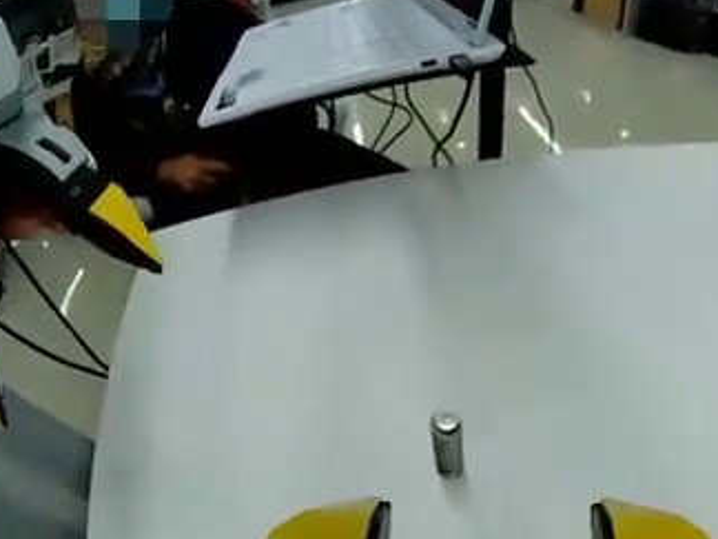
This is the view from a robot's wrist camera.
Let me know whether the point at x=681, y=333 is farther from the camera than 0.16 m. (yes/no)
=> Yes.
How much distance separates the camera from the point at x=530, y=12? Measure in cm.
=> About 447.4 cm.
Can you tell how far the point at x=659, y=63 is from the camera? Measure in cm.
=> About 314.6 cm.
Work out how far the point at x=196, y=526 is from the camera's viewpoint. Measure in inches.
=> About 9.7 in.
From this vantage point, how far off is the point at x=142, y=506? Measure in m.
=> About 0.259 m.
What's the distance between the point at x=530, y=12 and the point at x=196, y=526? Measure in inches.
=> About 218.9 in.
